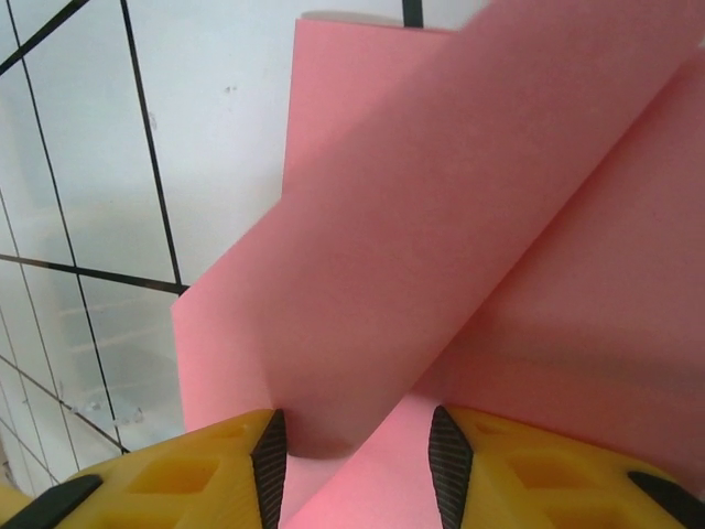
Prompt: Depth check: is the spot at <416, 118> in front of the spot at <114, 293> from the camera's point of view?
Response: Yes.

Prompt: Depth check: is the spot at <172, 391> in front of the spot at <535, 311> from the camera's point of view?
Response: No.

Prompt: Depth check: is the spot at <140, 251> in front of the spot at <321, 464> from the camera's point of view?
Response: No.

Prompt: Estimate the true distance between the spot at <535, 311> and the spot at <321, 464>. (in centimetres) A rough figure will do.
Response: 7

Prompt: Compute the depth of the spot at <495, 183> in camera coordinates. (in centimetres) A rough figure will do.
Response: 7

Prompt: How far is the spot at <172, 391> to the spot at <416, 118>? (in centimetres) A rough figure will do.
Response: 15

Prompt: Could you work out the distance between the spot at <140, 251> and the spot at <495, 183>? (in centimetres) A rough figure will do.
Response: 14

